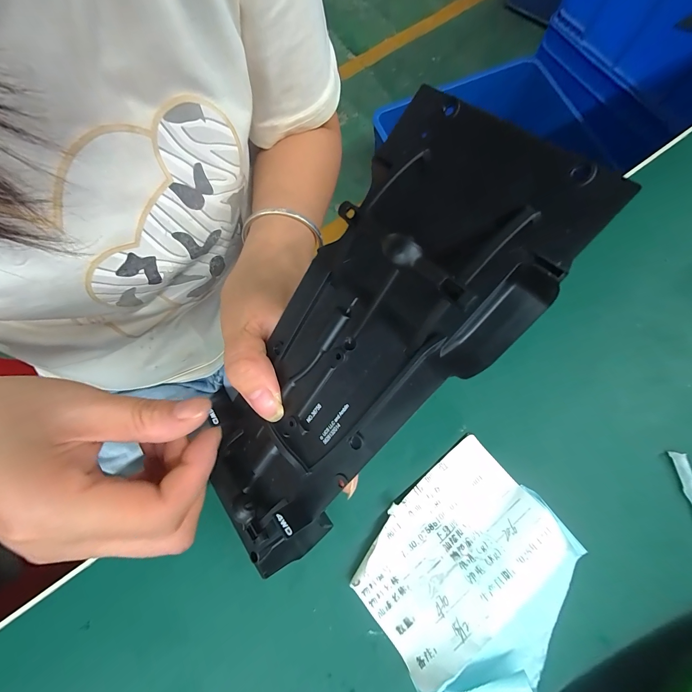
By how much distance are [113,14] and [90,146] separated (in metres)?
0.058

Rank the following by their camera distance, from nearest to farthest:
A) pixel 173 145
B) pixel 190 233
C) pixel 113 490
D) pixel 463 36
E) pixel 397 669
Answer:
pixel 113 490
pixel 397 669
pixel 173 145
pixel 190 233
pixel 463 36

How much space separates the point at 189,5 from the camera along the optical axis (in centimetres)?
14.5

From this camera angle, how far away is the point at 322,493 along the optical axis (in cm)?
12.2

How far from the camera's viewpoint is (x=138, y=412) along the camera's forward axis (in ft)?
0.399

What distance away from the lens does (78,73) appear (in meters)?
0.143

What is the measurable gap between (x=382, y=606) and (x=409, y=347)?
138 millimetres

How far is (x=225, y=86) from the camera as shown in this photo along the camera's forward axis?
173mm

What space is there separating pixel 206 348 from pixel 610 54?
1082 millimetres

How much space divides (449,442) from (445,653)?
0.306 ft

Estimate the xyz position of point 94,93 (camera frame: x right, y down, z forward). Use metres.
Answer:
(-0.122, -0.122, 0.151)

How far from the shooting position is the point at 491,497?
0.526 feet

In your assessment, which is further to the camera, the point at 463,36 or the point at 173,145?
the point at 463,36

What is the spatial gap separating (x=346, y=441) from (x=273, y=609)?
108 millimetres

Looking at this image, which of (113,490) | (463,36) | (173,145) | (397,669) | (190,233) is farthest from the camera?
(463,36)

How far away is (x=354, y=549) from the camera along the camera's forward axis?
0.516 feet

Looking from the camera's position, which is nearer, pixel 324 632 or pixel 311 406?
pixel 311 406

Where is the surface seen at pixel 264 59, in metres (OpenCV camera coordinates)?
(-0.048, -0.170, 0.185)

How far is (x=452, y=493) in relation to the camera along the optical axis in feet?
0.533

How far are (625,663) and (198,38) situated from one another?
0.356m

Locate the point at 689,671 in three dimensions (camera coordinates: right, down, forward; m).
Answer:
(0.145, 0.137, 0.127)

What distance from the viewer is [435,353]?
0.100 m
